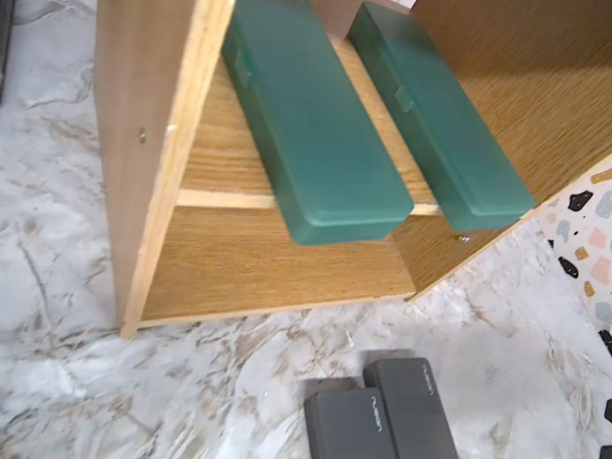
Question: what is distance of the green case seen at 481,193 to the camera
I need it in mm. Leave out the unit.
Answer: 254

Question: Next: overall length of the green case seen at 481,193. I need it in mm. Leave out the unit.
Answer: 195

